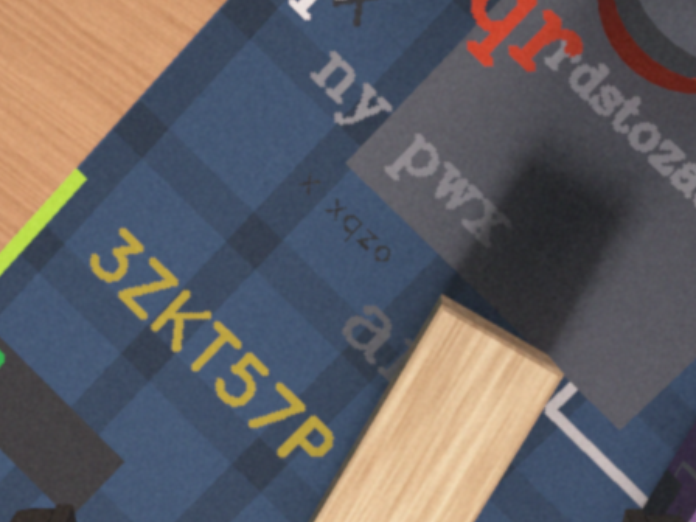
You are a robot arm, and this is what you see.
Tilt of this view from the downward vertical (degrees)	6
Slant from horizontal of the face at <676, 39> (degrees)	90
